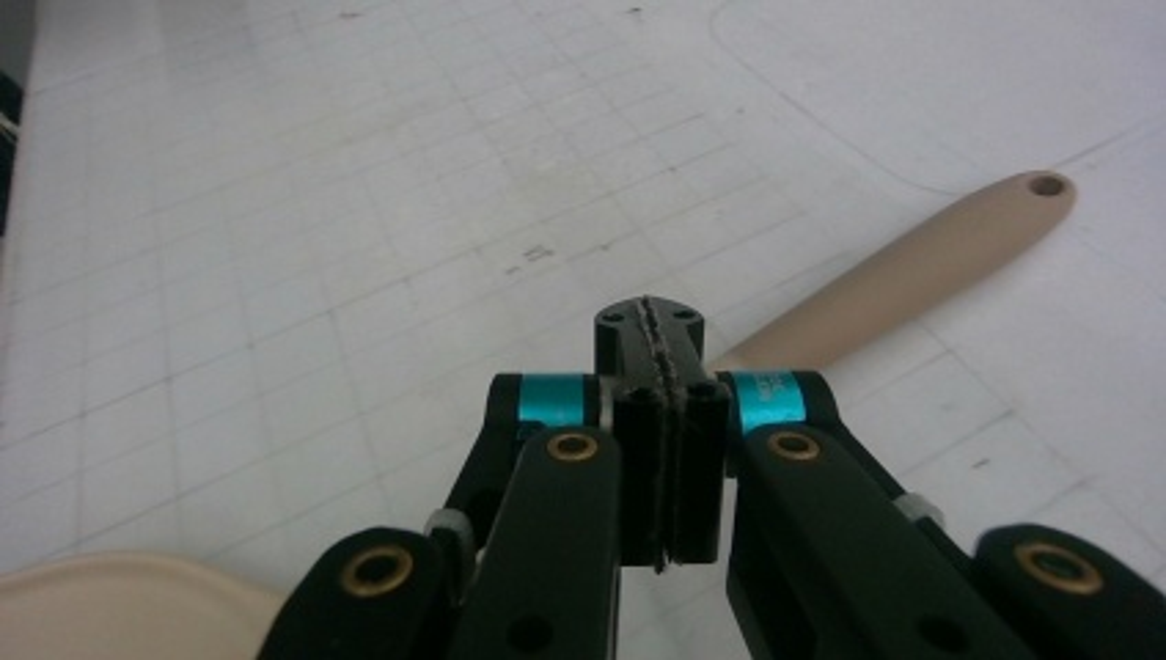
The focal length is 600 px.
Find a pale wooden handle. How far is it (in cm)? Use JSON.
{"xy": [944, 254], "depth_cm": 16.5}
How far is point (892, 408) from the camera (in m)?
0.144
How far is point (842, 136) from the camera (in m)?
0.203
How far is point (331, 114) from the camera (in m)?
0.239
